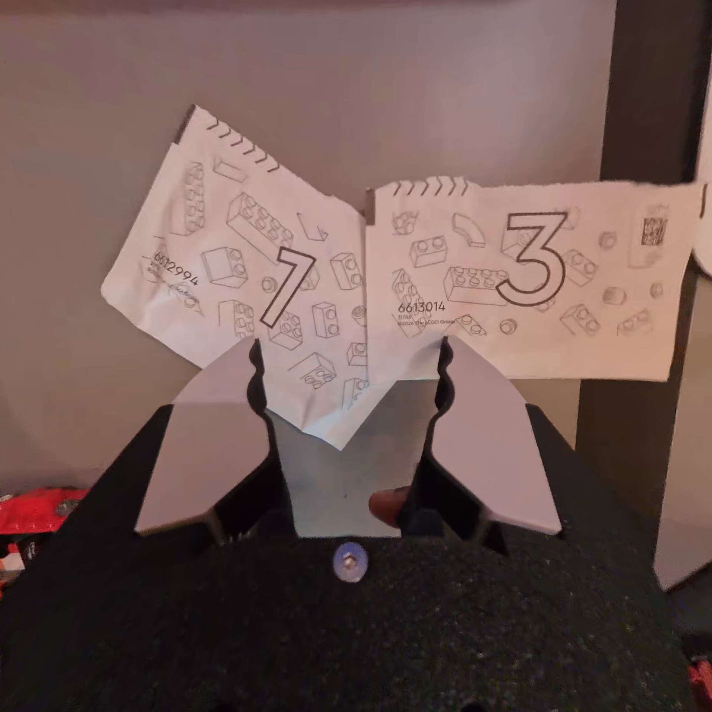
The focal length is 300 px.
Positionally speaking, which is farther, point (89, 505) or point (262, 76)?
point (262, 76)

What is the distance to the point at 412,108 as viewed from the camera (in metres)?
0.124

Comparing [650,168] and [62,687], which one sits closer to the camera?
[62,687]

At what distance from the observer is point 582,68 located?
120 mm

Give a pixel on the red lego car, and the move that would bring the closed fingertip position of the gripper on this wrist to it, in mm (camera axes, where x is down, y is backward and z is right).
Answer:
(35, 512), offset (84, 2, -151)

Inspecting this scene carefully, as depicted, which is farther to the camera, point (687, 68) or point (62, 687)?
point (687, 68)

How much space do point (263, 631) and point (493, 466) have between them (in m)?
0.054

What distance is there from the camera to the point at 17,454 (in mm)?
159

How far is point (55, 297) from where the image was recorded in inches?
5.57

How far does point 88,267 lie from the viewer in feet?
0.455

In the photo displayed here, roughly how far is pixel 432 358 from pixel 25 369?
20.2cm

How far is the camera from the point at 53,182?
0.131m

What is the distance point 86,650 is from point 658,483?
0.229 m

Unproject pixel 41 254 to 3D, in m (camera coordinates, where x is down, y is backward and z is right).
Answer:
(-0.047, -0.138, -0.145)

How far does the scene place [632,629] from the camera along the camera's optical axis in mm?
46

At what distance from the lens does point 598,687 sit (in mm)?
38

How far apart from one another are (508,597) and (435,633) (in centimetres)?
1.3

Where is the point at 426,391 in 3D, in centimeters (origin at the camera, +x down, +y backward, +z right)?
(1.8, -14.9, 3.5)
